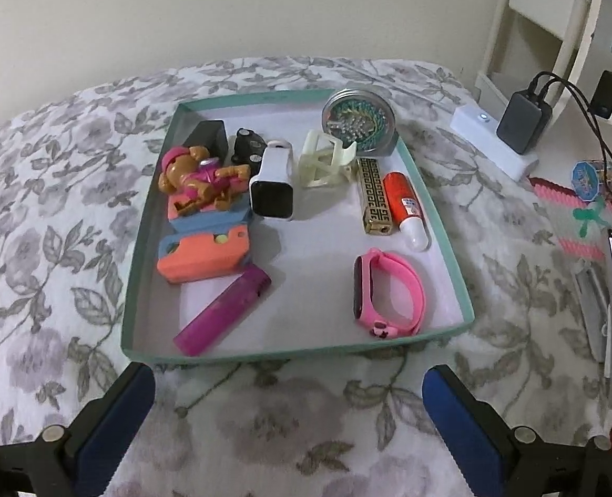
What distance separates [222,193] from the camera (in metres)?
0.241

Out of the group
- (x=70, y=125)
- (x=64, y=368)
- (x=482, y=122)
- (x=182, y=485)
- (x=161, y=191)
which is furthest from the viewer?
(x=70, y=125)

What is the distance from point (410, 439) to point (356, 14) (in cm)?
56.7

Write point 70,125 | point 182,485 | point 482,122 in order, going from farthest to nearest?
point 70,125
point 482,122
point 182,485

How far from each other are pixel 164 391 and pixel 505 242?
30.8 cm

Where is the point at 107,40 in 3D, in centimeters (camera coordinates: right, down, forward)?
(-34.5, -38.6, 41.1)

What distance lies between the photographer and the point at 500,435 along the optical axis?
0.205 feet

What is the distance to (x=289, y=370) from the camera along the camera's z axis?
0.651ft

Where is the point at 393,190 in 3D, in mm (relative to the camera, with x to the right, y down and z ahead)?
(74, -49, 264)

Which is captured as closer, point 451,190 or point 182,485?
point 182,485

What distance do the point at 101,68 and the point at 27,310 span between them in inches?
18.95

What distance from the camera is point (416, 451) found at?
16.6cm

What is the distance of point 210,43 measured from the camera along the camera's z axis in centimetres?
45.3

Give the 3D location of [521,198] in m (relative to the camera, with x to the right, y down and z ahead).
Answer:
(0.238, -0.058, 0.298)

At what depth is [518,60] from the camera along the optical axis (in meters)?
0.465

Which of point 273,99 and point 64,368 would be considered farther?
point 273,99

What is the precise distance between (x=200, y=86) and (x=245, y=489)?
480mm

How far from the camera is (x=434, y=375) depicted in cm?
9.8

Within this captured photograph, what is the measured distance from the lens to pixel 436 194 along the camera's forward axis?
293 mm

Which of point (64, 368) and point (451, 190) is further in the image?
point (451, 190)

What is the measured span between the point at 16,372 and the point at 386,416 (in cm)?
29.9

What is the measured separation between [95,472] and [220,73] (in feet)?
1.670

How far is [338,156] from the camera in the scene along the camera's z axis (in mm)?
279
